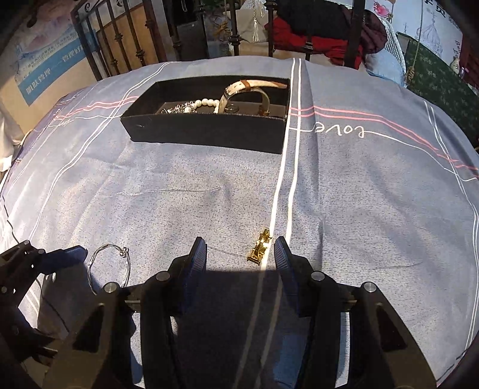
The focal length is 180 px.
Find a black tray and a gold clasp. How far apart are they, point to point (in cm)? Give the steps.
Black tray: at (207, 132), depth: about 17.4 cm
Gold clasp: at (260, 247), depth: about 12.6 cm
Difference across the image: about 10.9 cm
Depth difference = 17.4 - 12.6 = 4.8 cm
Straight-line distance = sqrt(difference across the image^2 + depth difference^2) = sqrt(10.9^2 + 4.8^2) = 11.9 cm
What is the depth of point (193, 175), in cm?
16.7
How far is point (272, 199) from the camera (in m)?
0.148
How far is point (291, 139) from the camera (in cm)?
18.5
